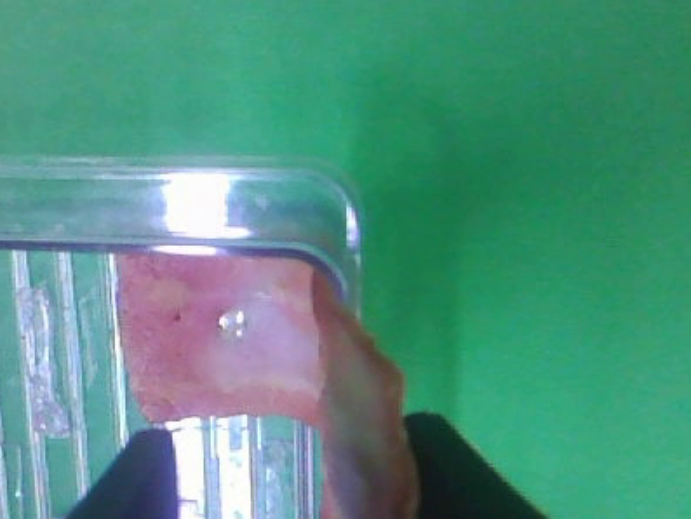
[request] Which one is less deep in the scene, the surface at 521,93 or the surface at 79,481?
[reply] surface at 521,93
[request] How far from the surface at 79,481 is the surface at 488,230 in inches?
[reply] 4
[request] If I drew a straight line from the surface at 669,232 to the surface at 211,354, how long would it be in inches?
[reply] 4
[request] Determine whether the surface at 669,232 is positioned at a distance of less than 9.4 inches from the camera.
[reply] yes
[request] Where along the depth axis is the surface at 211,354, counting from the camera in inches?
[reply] 7
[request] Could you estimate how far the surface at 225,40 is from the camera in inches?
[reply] 7
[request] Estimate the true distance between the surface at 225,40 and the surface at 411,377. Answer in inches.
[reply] 3
